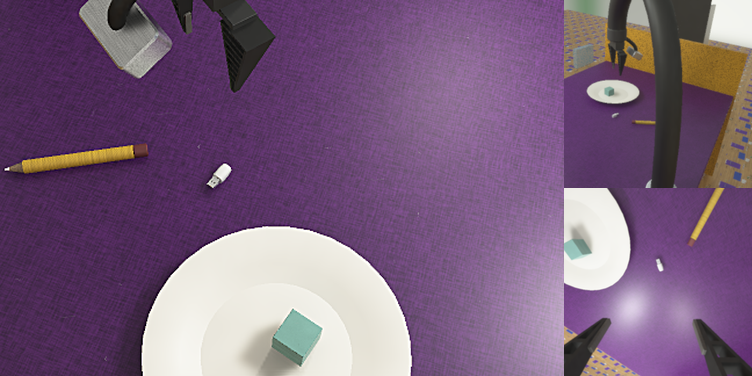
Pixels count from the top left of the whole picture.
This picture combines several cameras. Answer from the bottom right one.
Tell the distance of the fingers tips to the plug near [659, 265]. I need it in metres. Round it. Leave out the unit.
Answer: 0.19
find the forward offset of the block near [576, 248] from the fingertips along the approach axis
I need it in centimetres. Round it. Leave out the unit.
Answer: 17
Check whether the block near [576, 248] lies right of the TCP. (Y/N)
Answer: N
